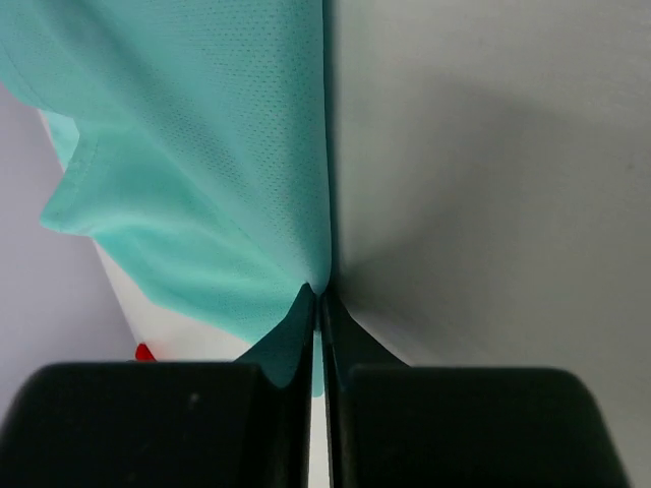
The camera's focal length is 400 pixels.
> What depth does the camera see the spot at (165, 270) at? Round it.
8 in
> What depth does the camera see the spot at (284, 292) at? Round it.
6 in
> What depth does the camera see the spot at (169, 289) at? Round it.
9 in
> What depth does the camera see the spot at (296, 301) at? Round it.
5 in
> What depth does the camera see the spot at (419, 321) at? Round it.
4 in
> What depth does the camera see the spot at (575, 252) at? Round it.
3 in
